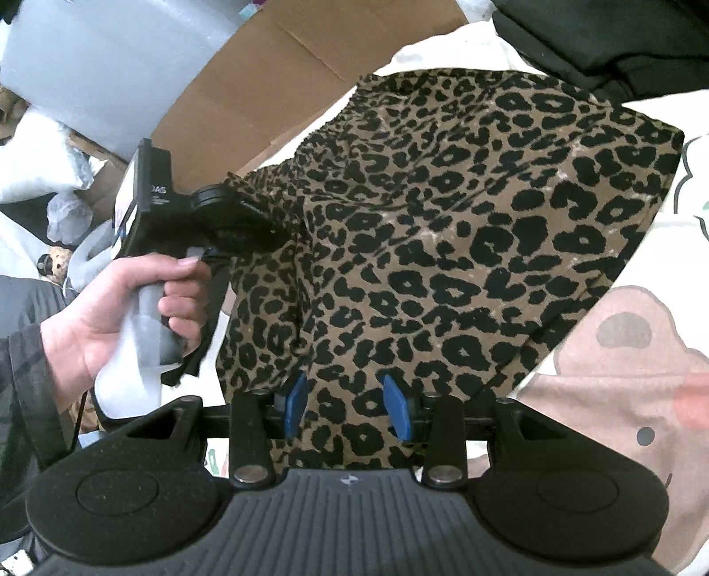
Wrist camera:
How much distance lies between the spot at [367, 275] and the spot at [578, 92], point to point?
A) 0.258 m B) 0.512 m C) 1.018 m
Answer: A)
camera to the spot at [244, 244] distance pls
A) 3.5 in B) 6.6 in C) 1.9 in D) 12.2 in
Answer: D)
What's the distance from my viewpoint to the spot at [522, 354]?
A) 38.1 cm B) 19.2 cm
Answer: B)
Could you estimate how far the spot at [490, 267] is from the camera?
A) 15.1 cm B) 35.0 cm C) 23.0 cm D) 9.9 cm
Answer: C)
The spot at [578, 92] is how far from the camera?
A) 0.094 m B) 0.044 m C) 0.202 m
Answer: C)
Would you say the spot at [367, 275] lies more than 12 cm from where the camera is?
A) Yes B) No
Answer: A)
